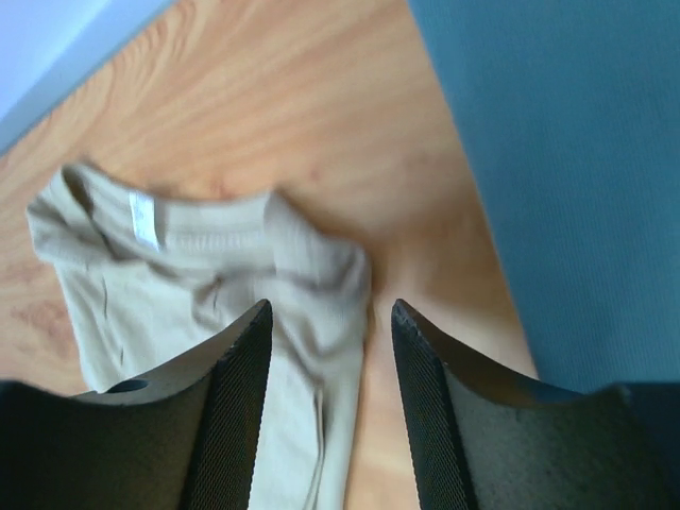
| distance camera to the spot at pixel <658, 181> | 0.10 m |
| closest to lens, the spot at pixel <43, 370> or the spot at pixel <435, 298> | the spot at pixel <435, 298> |
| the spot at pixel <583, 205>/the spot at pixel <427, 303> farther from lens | the spot at pixel <427, 303> |
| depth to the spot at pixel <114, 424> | 0.05 m |
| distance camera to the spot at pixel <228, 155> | 0.19 m |
